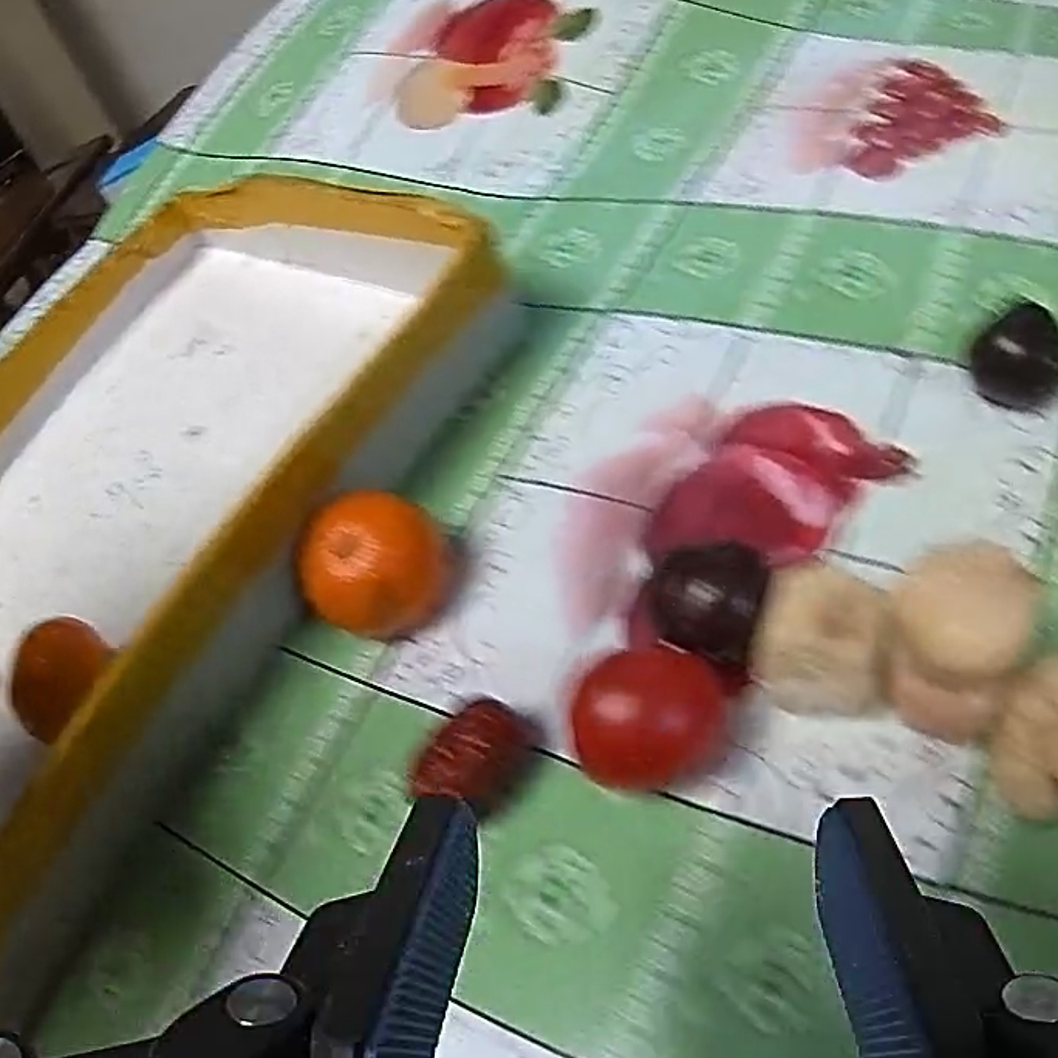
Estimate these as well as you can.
- If a pointer landed on the lone dark plum when it was meant for the tomato at 647,718, which direction would correct it, right or left?
- left
- If the photo is rotated 90 degrees clockwise, which ends up farther left: the lone dark plum or the red date?
- the red date
- In a copy of this image mirrored left-to-right, is the lone dark plum to the left or right of the tomato at 647,718?
- left
